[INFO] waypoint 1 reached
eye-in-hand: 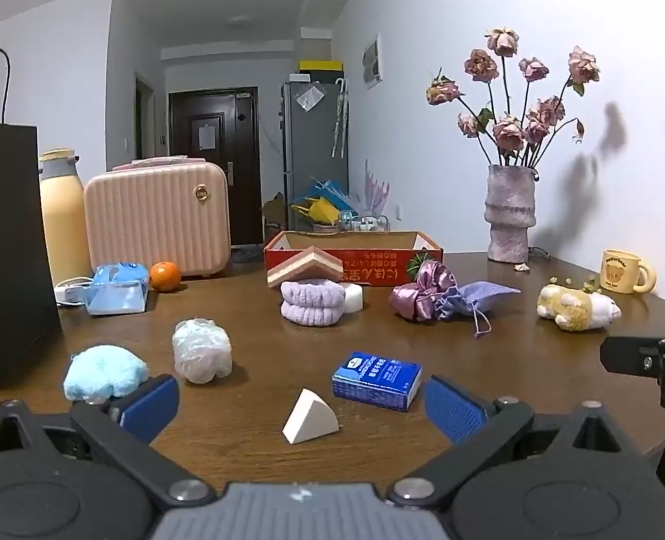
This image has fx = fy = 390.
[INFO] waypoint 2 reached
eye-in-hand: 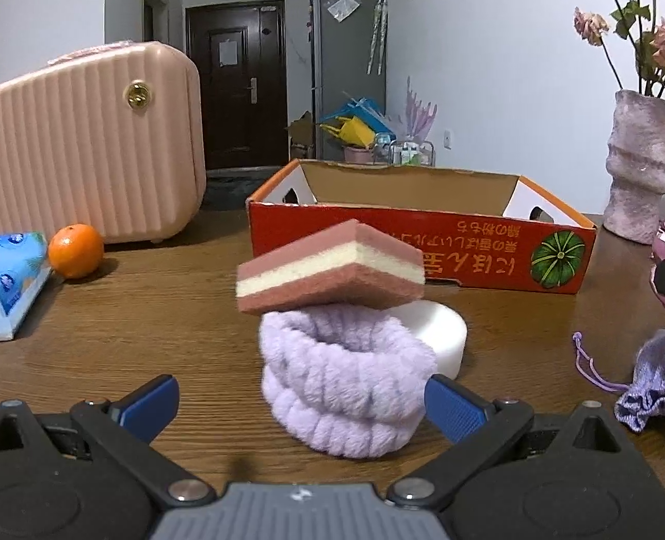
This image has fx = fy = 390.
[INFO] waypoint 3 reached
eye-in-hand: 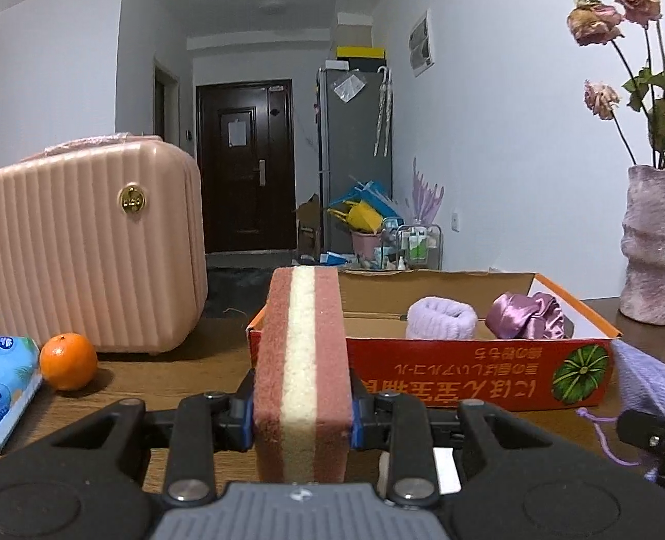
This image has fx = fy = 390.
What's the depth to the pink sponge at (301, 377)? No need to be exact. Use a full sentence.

From the lens, the pink sponge at (301, 377) is about 121mm away.

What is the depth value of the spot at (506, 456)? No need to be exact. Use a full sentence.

From where the picture was taken, the spot at (506, 456) is about 68mm away.

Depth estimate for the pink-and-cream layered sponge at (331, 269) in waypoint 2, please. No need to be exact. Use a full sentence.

Along the camera's viewing axis, the pink-and-cream layered sponge at (331, 269) in waypoint 2 is 189mm out.

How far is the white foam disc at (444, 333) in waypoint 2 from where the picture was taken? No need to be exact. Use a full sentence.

From the lens, the white foam disc at (444, 333) in waypoint 2 is about 226mm away.

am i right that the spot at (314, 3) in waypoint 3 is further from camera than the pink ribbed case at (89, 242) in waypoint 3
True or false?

true

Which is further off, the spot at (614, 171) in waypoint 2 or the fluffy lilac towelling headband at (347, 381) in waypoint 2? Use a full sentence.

Of the spot at (614, 171) in waypoint 2 and the fluffy lilac towelling headband at (347, 381) in waypoint 2, the more distant from the viewpoint is the spot at (614, 171) in waypoint 2.

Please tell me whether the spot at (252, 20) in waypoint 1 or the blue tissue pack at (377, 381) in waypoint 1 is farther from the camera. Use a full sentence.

Seen from the camera, of the spot at (252, 20) in waypoint 1 and the blue tissue pack at (377, 381) in waypoint 1 the further one is the spot at (252, 20) in waypoint 1.

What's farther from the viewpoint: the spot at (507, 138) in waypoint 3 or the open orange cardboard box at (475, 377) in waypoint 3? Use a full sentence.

Depth comparison of the spot at (507, 138) in waypoint 3 and the open orange cardboard box at (475, 377) in waypoint 3: the farther is the spot at (507, 138) in waypoint 3.

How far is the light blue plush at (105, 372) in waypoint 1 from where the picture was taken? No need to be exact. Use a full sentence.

The distance between the lens and the light blue plush at (105, 372) in waypoint 1 is 328mm.

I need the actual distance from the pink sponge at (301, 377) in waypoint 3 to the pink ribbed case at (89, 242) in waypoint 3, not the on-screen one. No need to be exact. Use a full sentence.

The distance of the pink sponge at (301, 377) in waypoint 3 from the pink ribbed case at (89, 242) in waypoint 3 is about 335mm.

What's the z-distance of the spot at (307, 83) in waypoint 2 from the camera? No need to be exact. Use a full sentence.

The spot at (307, 83) in waypoint 2 has a depth from the camera of 4268mm.

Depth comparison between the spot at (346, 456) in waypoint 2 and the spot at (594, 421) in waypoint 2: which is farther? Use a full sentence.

Between the spot at (346, 456) in waypoint 2 and the spot at (594, 421) in waypoint 2, the greater distance from the camera belongs to the spot at (346, 456) in waypoint 2.

